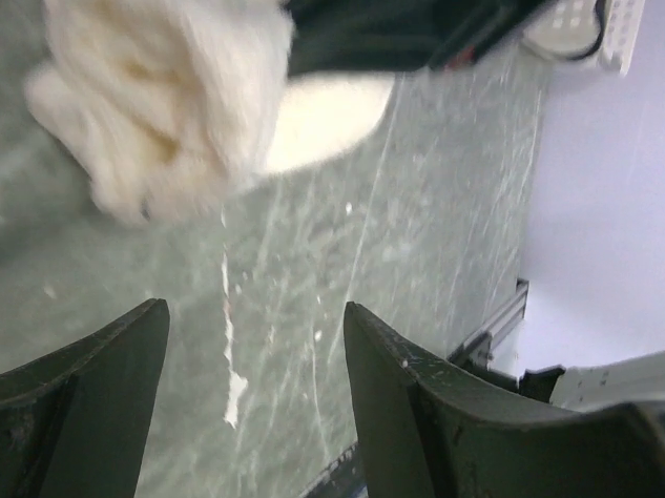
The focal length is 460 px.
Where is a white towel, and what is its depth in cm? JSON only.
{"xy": [156, 94], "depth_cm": 14.8}
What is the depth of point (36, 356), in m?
0.185
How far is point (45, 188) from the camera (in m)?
0.173
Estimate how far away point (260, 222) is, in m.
0.263
